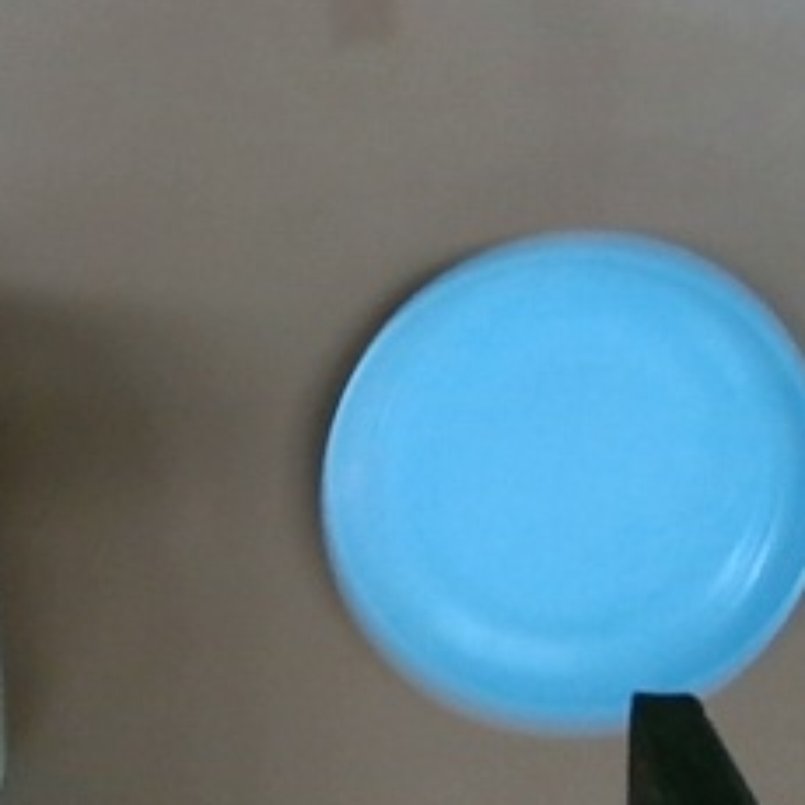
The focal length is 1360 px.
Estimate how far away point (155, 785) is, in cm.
57.4
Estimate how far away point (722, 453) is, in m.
0.544
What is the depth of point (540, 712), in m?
0.549
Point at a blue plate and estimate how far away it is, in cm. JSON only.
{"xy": [579, 449], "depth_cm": 54.6}
